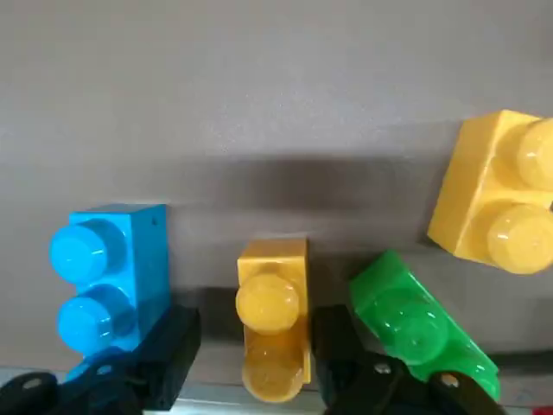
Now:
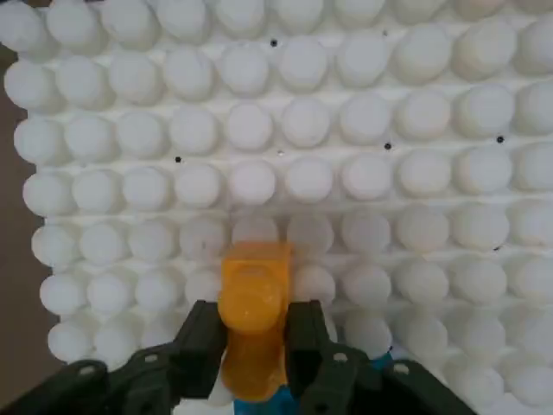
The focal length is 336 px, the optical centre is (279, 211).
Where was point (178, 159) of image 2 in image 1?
out of view
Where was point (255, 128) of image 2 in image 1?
out of view
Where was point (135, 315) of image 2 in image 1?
out of view
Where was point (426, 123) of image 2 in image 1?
out of view
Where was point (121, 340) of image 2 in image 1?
out of view
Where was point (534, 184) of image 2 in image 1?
out of view
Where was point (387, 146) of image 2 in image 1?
out of view
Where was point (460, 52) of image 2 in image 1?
out of view
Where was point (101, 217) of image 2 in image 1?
out of view
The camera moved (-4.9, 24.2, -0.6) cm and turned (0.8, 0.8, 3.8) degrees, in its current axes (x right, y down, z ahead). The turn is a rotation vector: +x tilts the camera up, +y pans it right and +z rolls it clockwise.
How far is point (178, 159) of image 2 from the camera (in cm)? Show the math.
Match in image 1: out of view, so can't triangulate
Depth ≈ 20.5 cm
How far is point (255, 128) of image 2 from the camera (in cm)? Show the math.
Match in image 1: out of view, so can't triangulate
Depth ≈ 18.3 cm
